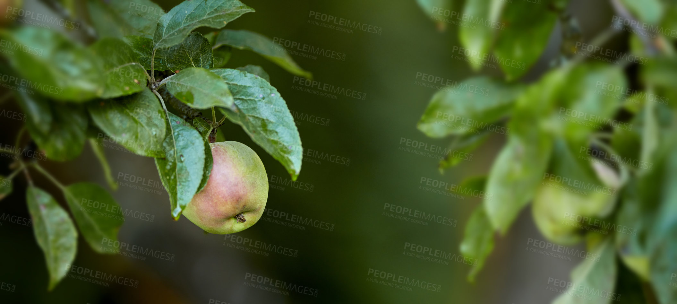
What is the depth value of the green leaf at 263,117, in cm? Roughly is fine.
33

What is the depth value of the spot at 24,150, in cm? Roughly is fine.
38

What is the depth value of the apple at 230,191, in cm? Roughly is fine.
35

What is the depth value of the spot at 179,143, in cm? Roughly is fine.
32

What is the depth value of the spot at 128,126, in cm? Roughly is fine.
31

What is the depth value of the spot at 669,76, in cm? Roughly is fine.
26

